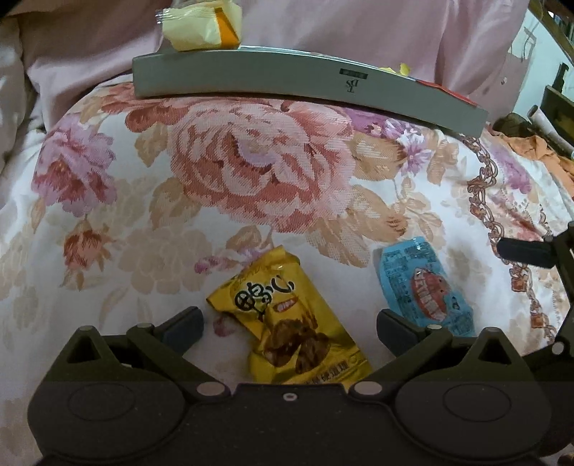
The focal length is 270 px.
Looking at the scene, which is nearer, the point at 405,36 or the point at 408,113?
the point at 408,113

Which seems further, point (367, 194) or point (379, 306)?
point (367, 194)

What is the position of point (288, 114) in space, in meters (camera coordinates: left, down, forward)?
(0.001, -0.104, 0.192)

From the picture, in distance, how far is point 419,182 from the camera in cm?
24.3

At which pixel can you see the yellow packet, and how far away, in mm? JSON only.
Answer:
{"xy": [290, 319], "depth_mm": 147}

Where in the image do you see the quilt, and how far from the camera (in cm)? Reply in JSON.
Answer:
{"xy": [250, 172], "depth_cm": 20.0}

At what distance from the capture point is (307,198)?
0.210 m

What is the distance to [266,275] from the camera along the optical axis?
16.2 cm

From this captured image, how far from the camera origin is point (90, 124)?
6.26 inches

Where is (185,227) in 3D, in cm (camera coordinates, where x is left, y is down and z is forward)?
(7.3, -1.4, 17.9)

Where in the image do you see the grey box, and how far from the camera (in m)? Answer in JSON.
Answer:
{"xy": [250, 77], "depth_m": 0.178}

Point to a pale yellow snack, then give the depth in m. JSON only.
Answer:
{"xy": [201, 26], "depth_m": 0.134}

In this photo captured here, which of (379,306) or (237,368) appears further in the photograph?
(379,306)

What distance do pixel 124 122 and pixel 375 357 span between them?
24.9 cm

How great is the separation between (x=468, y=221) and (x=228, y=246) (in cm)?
24.6

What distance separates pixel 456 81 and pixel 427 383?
69.4 cm

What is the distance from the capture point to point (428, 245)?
0.196m

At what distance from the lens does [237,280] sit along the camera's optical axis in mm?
160

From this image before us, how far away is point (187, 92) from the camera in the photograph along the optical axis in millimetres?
181

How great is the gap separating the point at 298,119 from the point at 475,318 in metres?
0.215

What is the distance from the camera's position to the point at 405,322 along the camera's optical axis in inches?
4.43
